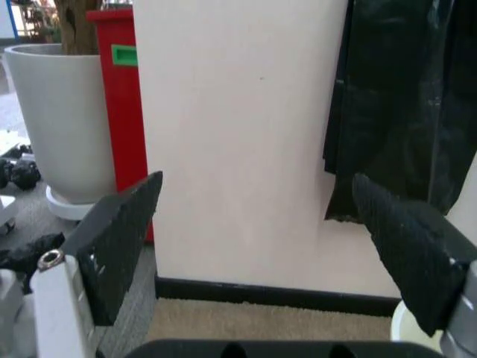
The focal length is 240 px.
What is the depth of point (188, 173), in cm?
61.0
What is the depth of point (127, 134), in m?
0.677
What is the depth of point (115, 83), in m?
0.648
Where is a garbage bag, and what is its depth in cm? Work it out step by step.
Pixel: (396, 130)
Edge pixels: (343, 101), (469, 118)
Size in the image = √((469 − 343)² + (118 − 101)²) = 127 px
True size ≈ 26.5 cm
Depth = focal length × true size / size in the image = 240 × 26.5 / 127 = 50.1 cm
